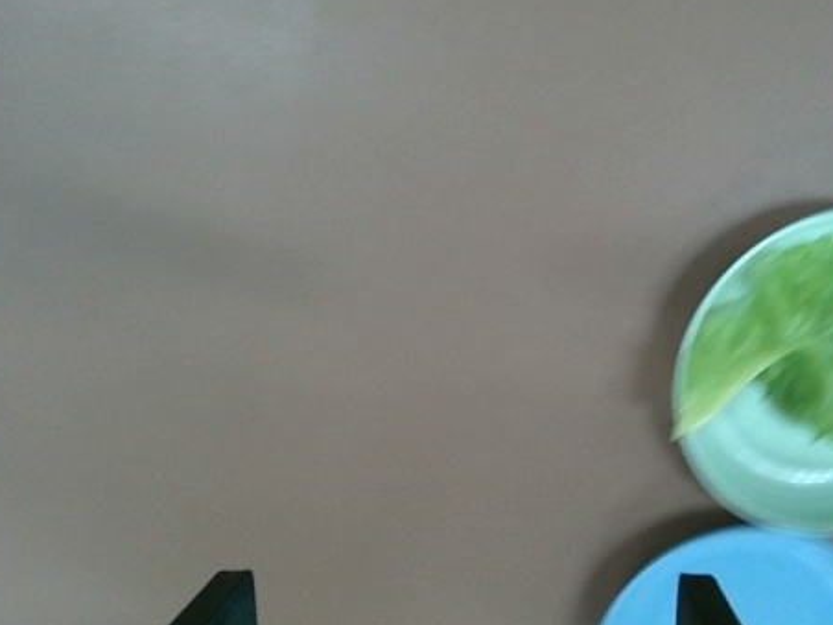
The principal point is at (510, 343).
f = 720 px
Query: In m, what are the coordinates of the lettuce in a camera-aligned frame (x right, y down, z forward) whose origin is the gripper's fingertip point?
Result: (0.192, -0.060, 0.243)
